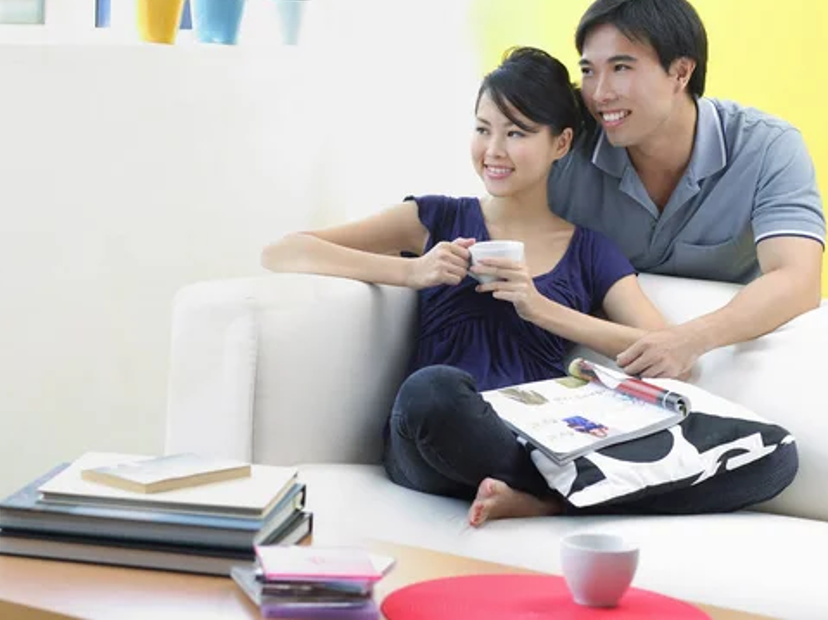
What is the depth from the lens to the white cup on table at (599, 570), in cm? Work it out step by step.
Opposite edges: (559, 559), (639, 559)
Physical span across the view ≈ 8.0 cm
Apparent span = 639 - 559 = 80 px
Focal length ≈ 1610 px
Depth = focal length · physical span / apparent span = 1610 · 8.0 / 80 = 161.0 cm
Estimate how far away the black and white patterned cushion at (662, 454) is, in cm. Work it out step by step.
Opposite edges: (531, 455), (795, 442)
Physical span across the view ≈ 37.4 cm
Apparent span = √((795 - 531)² + (455 - 442)²) = 264 px
Depth = focal length · physical span / apparent span = 1610 · 37.4 / 264 = 228.1 cm
